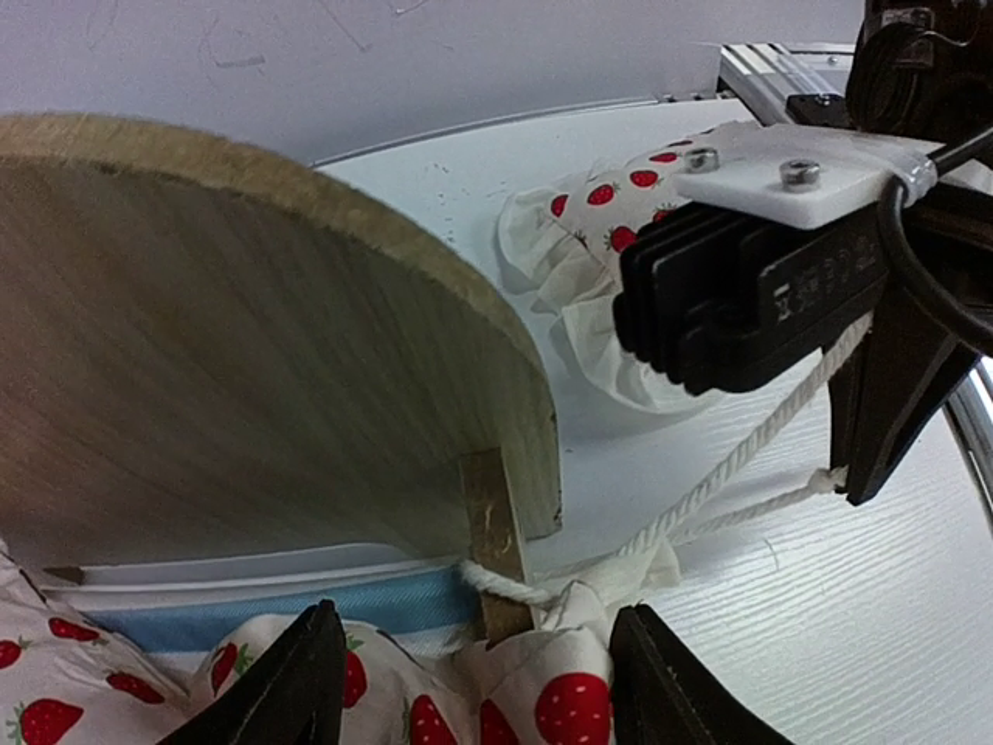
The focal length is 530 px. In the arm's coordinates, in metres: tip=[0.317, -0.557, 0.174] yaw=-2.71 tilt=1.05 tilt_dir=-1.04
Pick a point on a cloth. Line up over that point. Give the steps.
Cloth: at (528, 699)
Going straight down, the gripper lands at: (537, 662)
Error right in the image: about 0.008 m
Error up in the image: about -0.013 m
Image right, in the arm's axes = (cos(yaw), sin(yaw)) = (cos(-2.71), sin(-2.71)) = (-0.908, -0.418)
Image up, in the arm's axes = (-sin(yaw), cos(yaw)) = (0.418, -0.908)
Move = error right * image right + error up * image up = 0.008 * (-0.908, -0.418) + (-0.013) * (0.418, -0.908) = (-0.013, 0.008) m
Goal = tip + move = (0.317, -0.557) + (-0.013, 0.008) = (0.304, -0.549) m
Length of the move = sqrt((-0.013)^2 + 0.008^2) = 0.015 m
Lined up before moving (within 0.02 m)? 0.015 < 0.02, so yes
